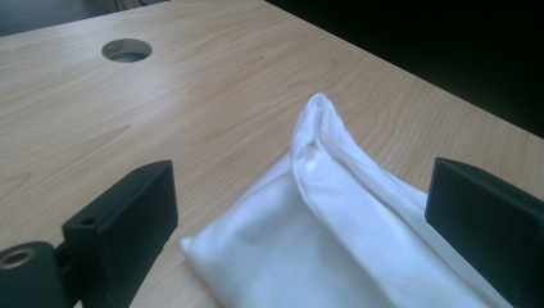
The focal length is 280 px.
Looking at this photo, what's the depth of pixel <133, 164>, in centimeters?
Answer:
20.5 centimeters
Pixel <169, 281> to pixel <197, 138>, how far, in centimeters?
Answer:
11.4 centimeters
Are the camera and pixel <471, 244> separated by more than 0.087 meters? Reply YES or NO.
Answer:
NO
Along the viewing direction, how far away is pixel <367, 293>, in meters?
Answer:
0.163 meters
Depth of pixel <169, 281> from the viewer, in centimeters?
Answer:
15.8 centimeters
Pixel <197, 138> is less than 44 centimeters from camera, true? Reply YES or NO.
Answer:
YES
